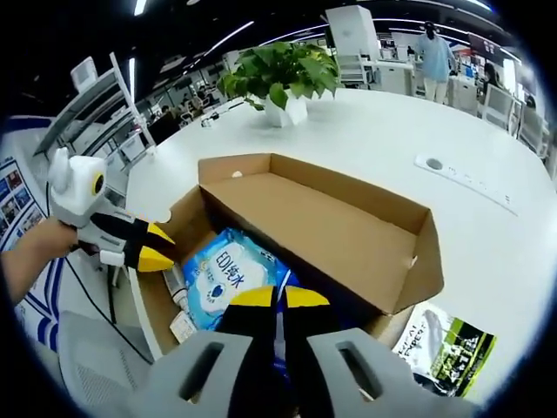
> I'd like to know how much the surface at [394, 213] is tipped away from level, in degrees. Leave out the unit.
58
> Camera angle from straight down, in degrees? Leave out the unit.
46
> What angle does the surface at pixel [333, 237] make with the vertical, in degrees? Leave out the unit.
59
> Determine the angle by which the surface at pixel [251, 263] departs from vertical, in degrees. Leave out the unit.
78
